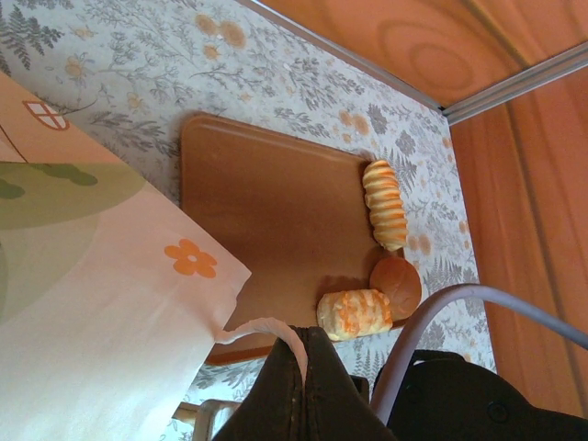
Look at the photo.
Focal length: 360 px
Does the brown board @ column 278, row 197 lie left or right of the jaws?

left

how far left-right is the round bun @ column 395, row 277 relative to the hand

14.0 cm to the right

How far must you still advance to be level with the round bun @ column 395, row 277?

35.5 cm

